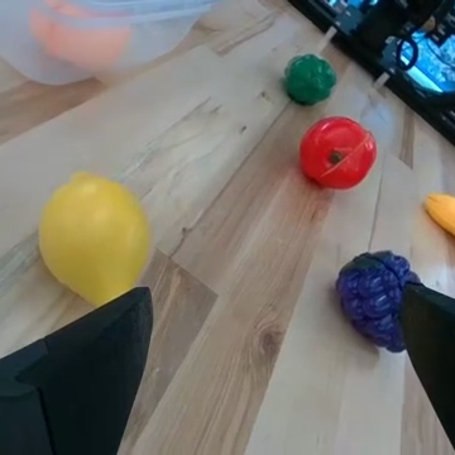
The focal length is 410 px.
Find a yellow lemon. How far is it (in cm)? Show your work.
Location: (95, 226)
Edges: (47, 205), (143, 268)
Apparent span = √((143 - 47)² + (268 - 205)²) = 115 px
Real span ≈ 4.4 cm
Distance = focal length · real span / apparent span = 410 · 4.4 / 115 = 15.7 cm
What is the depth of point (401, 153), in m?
0.505
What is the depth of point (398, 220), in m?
0.389
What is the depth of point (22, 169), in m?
0.197
